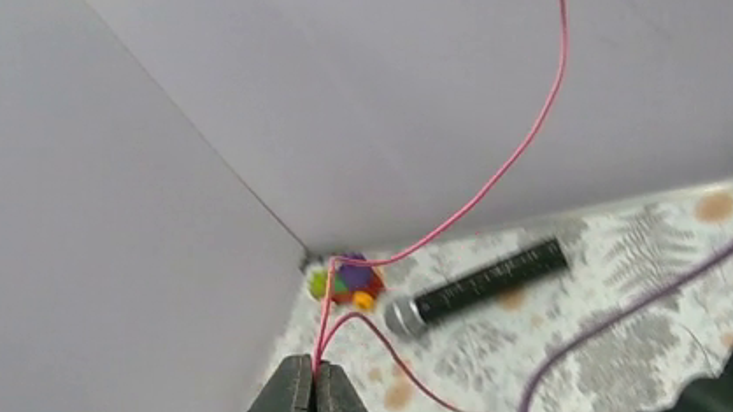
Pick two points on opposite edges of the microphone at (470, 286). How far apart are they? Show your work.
Actual span: about 22.8 cm
Edge pixels: (387, 325), (559, 246)
Span in the image = sqrt((559 - 387)^2 + (325 - 246)^2) = 189 px
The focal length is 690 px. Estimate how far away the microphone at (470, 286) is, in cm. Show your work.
Depth = focal length * actual span / span in the image = 690 * 22.8 / 189 = 83.2 cm
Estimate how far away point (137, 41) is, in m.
0.89
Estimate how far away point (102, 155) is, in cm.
85.3
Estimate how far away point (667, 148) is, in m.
0.79
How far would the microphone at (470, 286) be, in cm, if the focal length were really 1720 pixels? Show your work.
Depth = focal length * actual span / span in the image = 1720 * 22.8 / 189 = 207.5 cm
